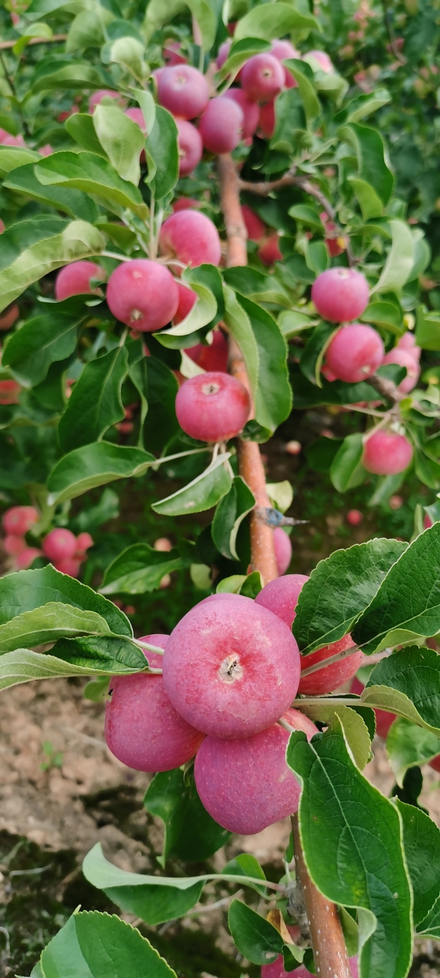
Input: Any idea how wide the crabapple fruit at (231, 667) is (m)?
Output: 0.044
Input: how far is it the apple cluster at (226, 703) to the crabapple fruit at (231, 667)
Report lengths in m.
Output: 0.012
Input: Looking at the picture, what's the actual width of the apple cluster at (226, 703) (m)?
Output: 0.078
